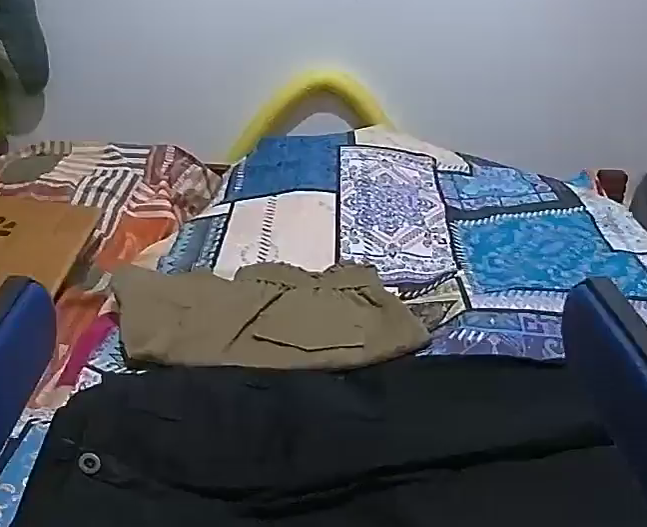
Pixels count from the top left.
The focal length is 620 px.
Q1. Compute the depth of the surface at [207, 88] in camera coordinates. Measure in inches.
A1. Roughly 69.9in.

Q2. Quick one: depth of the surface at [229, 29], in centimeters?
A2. About 168.9cm.

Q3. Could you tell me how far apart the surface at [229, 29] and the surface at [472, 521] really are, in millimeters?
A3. I get 1599mm.

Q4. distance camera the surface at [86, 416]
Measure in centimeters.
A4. 45.2cm or so.

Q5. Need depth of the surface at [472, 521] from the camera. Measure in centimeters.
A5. It's roughly 39.3cm from the lens.

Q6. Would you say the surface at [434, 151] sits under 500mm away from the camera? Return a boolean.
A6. False

